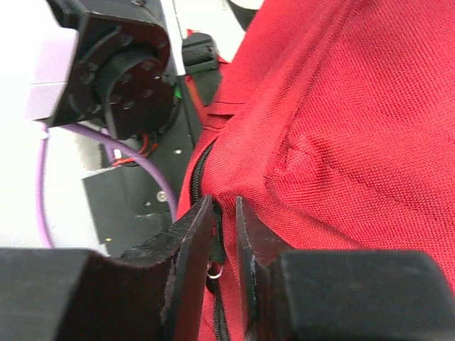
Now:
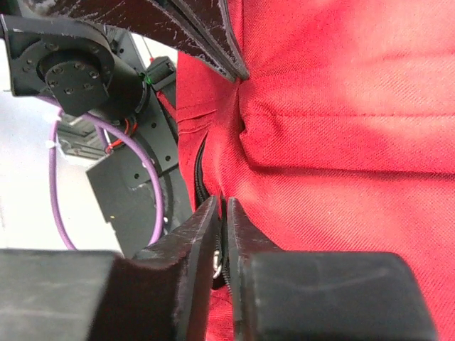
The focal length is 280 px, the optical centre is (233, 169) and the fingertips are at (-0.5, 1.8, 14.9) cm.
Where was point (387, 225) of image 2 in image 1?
out of view
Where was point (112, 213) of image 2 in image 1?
[109, 235]
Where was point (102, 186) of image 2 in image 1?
[100, 201]
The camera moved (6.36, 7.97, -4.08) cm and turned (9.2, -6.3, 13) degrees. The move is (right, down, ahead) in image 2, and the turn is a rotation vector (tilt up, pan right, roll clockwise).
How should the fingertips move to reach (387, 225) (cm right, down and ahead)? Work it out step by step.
Match in image 1: out of view, so can't triangulate
Estimated depth ≈ 14.3 cm
Right of the camera = (x − centre x) × depth / focal length = (387 − 233) × 14.3 / 280 = 7.9 cm
Down from the camera = (y − centre y) × depth / focal length = (225 − 169) × 14.3 / 280 = 2.9 cm
From the fingertips = (right, down, depth) − fingertips = (7.9, 2.9, 14.3) − (-0.5, 1.8, 14.9) = (8.4, 1.1, -0.6) cm
Would closing now pinch that exact spot? no
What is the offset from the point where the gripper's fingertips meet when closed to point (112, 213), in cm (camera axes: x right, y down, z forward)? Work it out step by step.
Match in image 1: (109, 235)
Lens distortion: small
With the camera's turn undone = (109, 235) rotated by (-9.2, 6.3, -13) degrees = (161, 305)
Disparity in y = 305 − 213 = 92 px
Pixels from centre = 305 − 169 = 136 px
Depth = (focal length × move down − pixels from centre × move ahead) / disparity = (280 × 7.97 − 136 × (-4.08)) / 92 = (2231.6 − (-554.88)) / 92 = 2786.48 / 92 = 30.3 cm
Right of the camera = (x − centre x) × depth / focal length = (112 − 233) × 30.3 / 280 = -13.1 cm
Down from the camera = (y − centre y) × depth / focal length = (213 − 169) × 30.3 / 280 = 4.8 cm
From the fingertips = (right, down, depth) − fingertips = (-13.1, 4.8, 30.3) − (-0.5, 1.8, 14.9) = (-12.6, 3.0, 15.4) cm
Would closing now pinch that exact spot? no
